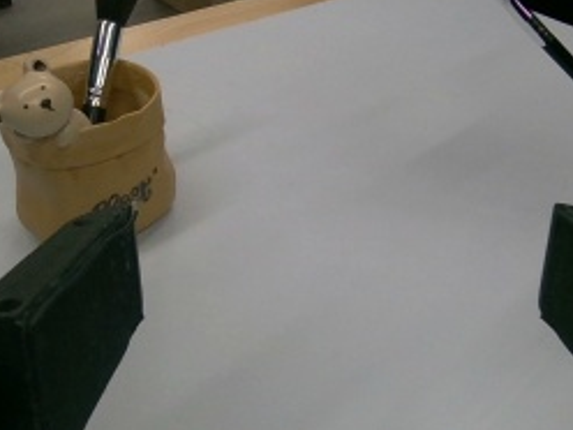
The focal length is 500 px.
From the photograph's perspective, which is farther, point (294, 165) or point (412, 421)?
point (294, 165)

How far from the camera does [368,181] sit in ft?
1.087

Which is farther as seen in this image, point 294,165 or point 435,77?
point 435,77

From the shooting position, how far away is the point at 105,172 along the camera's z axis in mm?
243

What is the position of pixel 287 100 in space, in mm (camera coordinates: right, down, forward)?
(1, -92, 399)

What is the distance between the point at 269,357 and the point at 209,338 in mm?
30

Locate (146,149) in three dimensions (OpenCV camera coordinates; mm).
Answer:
(-71, -34, 254)

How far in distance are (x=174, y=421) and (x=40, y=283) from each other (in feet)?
0.523

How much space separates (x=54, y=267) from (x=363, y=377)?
7.15 inches

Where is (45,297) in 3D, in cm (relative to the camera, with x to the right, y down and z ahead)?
(-3.3, 1.1, 6.9)

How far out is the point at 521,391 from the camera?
22.8 centimetres

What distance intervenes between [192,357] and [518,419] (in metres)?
0.147

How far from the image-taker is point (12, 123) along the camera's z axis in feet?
0.674

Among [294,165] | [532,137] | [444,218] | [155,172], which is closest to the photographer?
[155,172]

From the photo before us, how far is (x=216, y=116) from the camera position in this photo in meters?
0.375

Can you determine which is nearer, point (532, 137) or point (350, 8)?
point (532, 137)

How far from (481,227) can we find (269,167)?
0.140 metres

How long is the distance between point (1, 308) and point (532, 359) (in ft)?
0.787

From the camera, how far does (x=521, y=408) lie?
0.222m

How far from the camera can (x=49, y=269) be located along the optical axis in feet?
0.246

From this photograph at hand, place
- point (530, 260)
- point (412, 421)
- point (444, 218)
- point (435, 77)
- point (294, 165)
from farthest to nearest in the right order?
1. point (435, 77)
2. point (294, 165)
3. point (444, 218)
4. point (530, 260)
5. point (412, 421)

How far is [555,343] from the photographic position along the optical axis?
24.7 cm

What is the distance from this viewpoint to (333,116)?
384 millimetres
